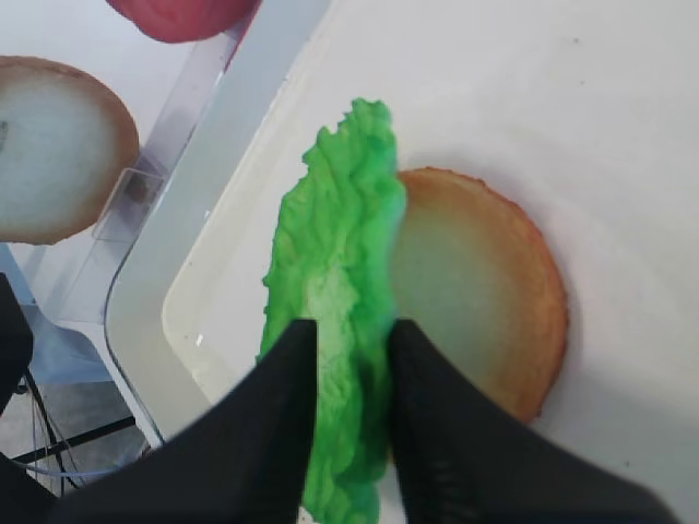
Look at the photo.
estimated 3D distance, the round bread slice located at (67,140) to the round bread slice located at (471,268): 8.0in
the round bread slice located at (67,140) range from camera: 10.1in
